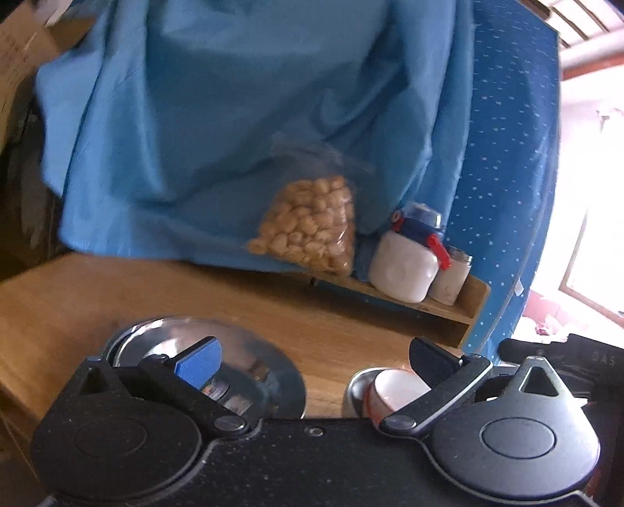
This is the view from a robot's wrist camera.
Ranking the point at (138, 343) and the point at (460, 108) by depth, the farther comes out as the point at (460, 108).
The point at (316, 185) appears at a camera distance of 43.5 cm.
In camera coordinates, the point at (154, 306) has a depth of 31.8 cm.
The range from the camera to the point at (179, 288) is 38.6 cm.
